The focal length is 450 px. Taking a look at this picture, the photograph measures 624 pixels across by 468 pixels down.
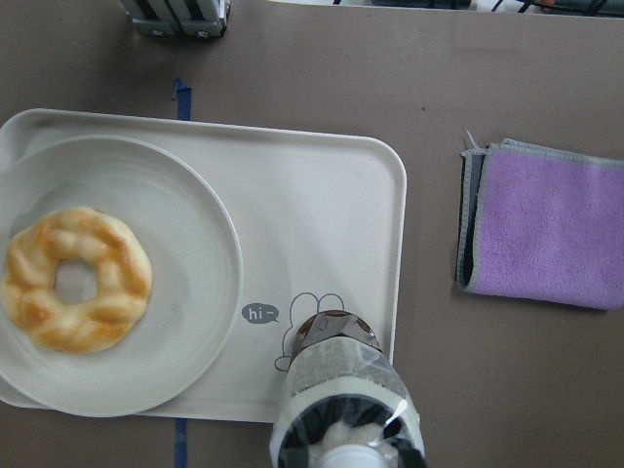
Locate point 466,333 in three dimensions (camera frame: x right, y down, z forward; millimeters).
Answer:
(122, 81, 360)

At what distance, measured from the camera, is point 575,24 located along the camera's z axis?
1.175ft

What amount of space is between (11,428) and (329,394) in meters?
0.290

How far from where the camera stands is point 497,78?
0.357 m

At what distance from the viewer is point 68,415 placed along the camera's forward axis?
1.141 ft

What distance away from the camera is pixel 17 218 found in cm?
32.6

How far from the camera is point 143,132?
34.2 cm

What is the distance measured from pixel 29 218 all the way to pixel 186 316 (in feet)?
0.439

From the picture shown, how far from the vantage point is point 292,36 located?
1.143ft

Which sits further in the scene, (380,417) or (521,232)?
(521,232)

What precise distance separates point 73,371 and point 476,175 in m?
0.343

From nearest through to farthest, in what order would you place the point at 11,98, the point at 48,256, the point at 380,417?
the point at 380,417
the point at 48,256
the point at 11,98

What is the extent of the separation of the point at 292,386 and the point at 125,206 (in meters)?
0.196

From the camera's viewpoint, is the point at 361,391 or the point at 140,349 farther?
the point at 140,349

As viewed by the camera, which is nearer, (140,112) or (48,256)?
(48,256)

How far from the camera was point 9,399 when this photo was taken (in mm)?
336

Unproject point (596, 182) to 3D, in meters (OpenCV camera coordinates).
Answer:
(0.221, -0.039, 0.351)

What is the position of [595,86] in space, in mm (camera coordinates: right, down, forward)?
(226, -117, 360)

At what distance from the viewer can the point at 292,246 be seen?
1.151ft

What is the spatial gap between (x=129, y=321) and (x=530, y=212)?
1.019 ft

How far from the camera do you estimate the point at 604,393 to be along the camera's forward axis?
36.6 centimetres

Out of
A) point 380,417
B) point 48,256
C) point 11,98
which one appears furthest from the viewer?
point 11,98

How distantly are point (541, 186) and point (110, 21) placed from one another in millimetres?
354
